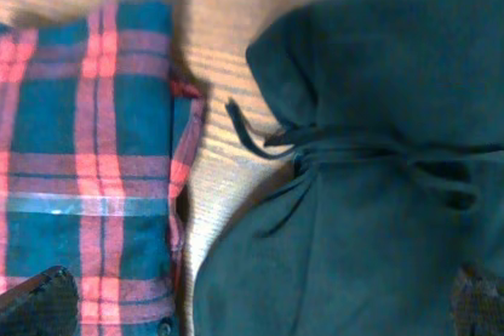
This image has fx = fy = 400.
To get the teal garment located at (412, 78) out of the picture by the longest sideways route, do I slide it left or right?

left

If air were blown at the teal garment located at (412, 78) from the photo's middle outward, which way would the teal garment located at (412, 78) be pushed, left or right?

right

